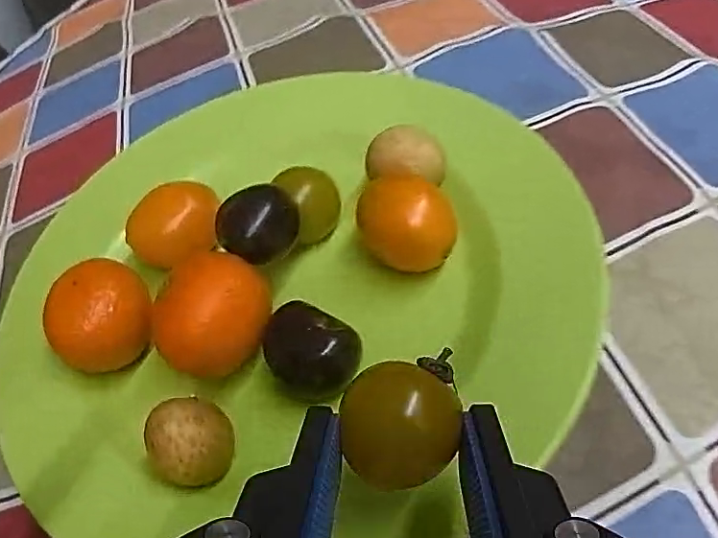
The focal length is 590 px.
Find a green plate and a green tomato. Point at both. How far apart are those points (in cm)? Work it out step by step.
Green plate: pixel (526, 218), depth ≈ 19.5 cm
Green tomato: pixel (401, 424), depth ≈ 11.6 cm
Offset in the image plane ≈ 6.3 cm
Depth offset = 19.5 - 11.6 = 7.9 cm
Distance = √(offset in the image plane² + depth offset²) = √(6.3² + 7.9²) = 10.1 cm
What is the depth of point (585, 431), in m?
0.161
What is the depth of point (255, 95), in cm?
26.0
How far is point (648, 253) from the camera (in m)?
0.198
